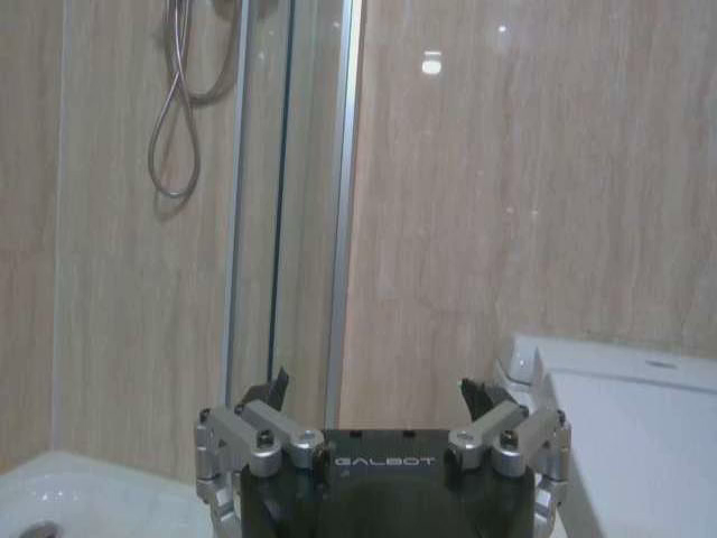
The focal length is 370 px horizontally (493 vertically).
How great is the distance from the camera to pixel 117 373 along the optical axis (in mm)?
1005

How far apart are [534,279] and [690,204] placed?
34.3cm

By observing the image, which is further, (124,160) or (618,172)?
(124,160)

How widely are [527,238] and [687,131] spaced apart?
0.371 m

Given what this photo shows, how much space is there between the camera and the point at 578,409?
0.481 m

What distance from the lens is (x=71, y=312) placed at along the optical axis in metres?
1.026

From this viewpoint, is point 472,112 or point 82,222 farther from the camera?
point 82,222

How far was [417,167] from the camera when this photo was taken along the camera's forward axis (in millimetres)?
875

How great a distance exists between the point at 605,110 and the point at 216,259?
0.975m

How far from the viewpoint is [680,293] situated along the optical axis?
77.8cm

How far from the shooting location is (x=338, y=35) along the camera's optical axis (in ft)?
2.902

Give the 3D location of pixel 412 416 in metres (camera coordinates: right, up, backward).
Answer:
(0.122, -0.244, -0.832)

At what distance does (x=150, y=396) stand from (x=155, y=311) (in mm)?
175

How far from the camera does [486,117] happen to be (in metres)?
0.851

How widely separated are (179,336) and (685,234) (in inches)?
48.11

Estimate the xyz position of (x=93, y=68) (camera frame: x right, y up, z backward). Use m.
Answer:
(-0.744, 0.431, -1.023)

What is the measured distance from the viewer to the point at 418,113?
880mm

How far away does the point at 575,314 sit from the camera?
80.8 centimetres

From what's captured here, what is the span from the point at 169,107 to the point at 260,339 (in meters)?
0.758

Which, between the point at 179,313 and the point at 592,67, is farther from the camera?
the point at 179,313

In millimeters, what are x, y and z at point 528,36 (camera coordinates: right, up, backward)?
(393, 413, -838)
